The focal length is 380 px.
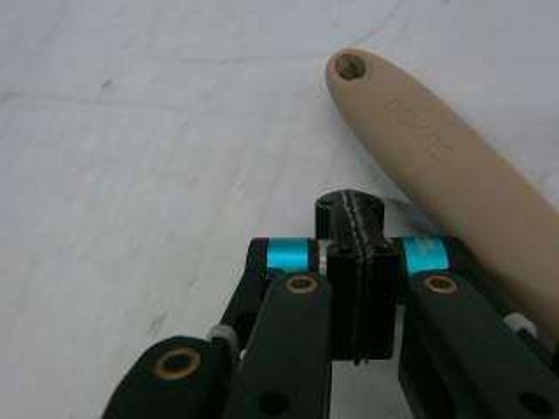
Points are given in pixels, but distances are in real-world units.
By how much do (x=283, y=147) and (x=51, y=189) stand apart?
0.145 m

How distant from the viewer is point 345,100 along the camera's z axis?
11.4cm

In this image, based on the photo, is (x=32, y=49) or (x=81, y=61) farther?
(x=32, y=49)

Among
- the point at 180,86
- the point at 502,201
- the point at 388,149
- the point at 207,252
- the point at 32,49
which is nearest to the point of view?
the point at 502,201

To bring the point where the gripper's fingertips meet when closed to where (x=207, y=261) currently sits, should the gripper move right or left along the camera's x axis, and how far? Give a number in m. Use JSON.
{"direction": "left", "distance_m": 0.043}

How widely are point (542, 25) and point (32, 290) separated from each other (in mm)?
228

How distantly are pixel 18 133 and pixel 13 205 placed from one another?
0.057m

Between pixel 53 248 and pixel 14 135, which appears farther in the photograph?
pixel 14 135

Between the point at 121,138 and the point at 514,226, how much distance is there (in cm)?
17.6

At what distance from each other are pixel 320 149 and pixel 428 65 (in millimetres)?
43

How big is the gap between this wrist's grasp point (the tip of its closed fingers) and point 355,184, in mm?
16

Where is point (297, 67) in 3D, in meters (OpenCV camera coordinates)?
(0.007, -0.054, 0.145)

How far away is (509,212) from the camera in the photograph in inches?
2.91

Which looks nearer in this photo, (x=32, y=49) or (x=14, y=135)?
(x=14, y=135)

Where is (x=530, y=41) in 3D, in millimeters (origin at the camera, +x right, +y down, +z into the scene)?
(71, -48, 101)

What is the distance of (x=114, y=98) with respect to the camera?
0.209 metres

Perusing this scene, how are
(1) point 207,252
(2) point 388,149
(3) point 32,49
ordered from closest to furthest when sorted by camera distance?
(2) point 388,149 → (1) point 207,252 → (3) point 32,49

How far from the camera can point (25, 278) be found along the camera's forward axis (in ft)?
0.640

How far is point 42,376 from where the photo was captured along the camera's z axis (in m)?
0.164

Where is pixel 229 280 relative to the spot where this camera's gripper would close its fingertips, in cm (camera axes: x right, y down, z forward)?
(-3.4, 1.7, 1.7)

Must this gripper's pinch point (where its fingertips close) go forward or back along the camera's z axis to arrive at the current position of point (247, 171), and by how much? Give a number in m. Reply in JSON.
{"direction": "forward", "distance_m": 0.029}

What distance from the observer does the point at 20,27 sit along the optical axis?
32.6 cm

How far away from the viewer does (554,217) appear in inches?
3.21

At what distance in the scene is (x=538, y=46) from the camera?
0.099 metres

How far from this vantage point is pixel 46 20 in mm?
302

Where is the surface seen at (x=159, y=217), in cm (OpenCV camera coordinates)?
(-4.8, 0.3, 15.8)

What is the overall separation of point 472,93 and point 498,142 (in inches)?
0.70
